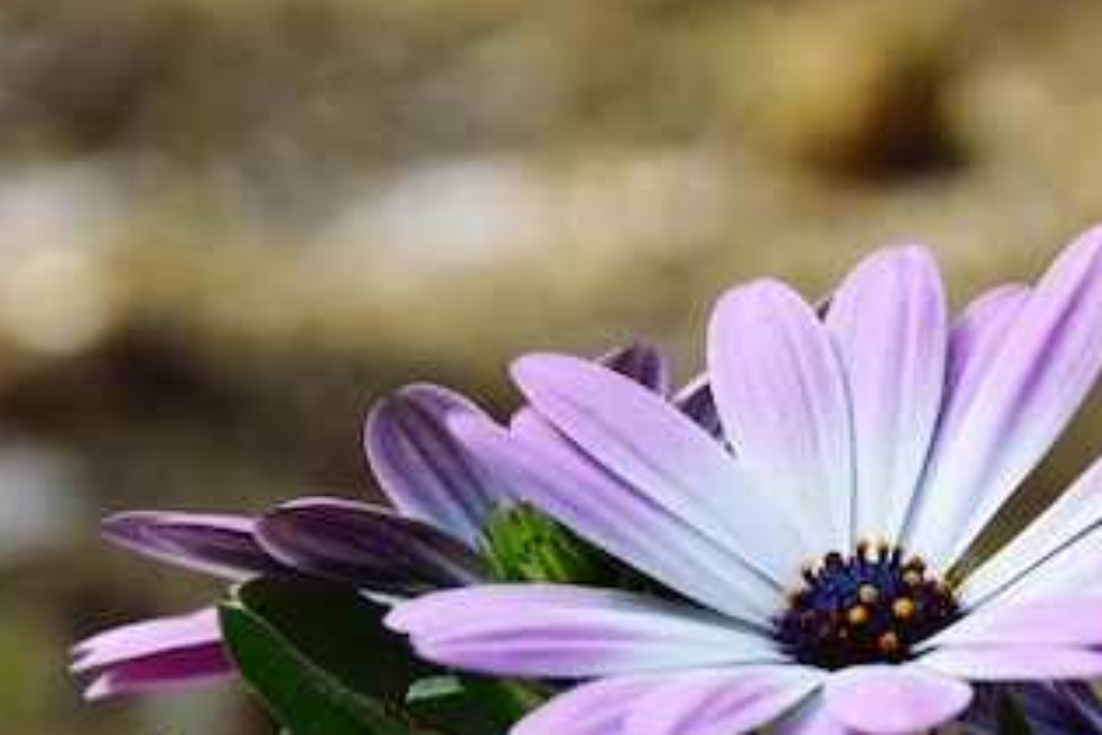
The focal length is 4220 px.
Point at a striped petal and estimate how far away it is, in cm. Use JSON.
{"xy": [1019, 386], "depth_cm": 27.9}
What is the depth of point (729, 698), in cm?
24.6
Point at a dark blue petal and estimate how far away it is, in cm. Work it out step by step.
Pixel: (369, 547)
Endpoints: (257, 526), (488, 572)
Apparent size = sqrt((488 - 257)^2 + (572 - 526)^2) = 236 px
True size ≈ 1.5 cm
Depth = focal length * true size / apparent size = 4220 * 1.5 / 236 = 26.8 cm
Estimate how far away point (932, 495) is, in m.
0.29
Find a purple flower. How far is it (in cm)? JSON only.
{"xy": [858, 523], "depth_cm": 28.5}
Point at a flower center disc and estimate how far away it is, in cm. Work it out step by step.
Pixel: (865, 607)
Endpoints: (778, 628), (949, 586)
Apparent size = sqrt((949 - 778)^2 + (628 - 586)^2) = 176 px
True size ≈ 1.1 cm
Depth = focal length * true size / apparent size = 4220 * 1.1 / 176 = 26.4 cm
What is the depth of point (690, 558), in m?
0.27
